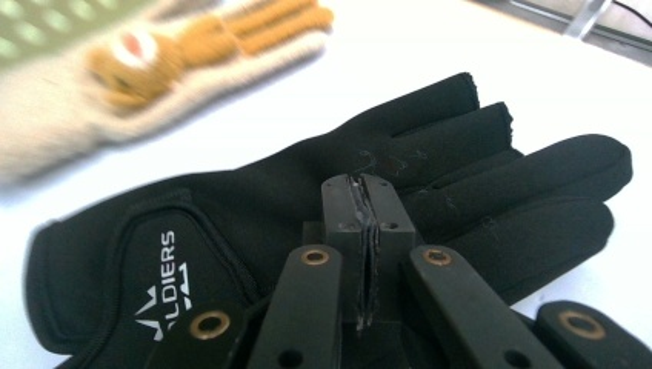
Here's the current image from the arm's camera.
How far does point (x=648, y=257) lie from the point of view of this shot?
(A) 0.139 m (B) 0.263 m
A
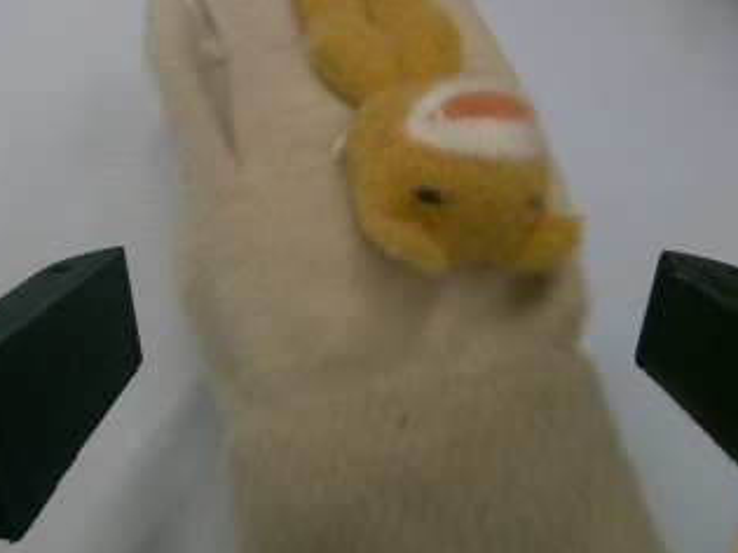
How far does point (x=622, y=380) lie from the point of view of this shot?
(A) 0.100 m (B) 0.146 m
B
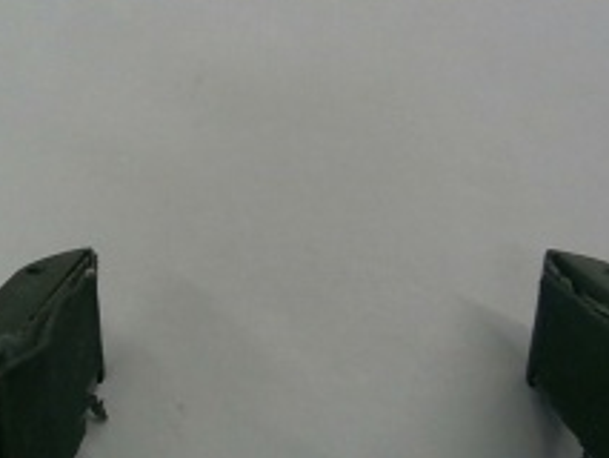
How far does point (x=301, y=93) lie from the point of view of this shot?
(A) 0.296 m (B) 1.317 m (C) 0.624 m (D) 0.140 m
D
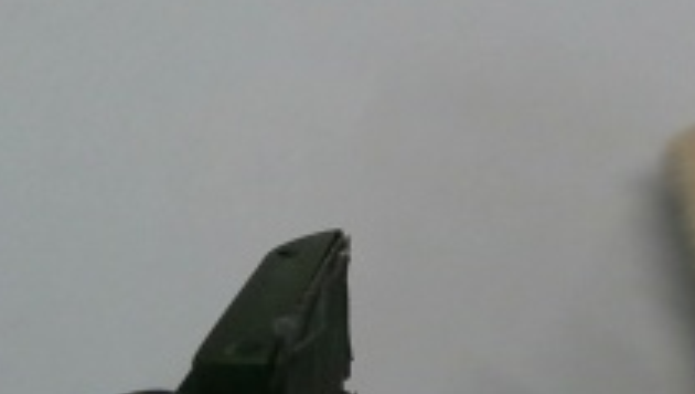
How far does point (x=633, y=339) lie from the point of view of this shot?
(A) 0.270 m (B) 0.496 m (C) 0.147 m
C
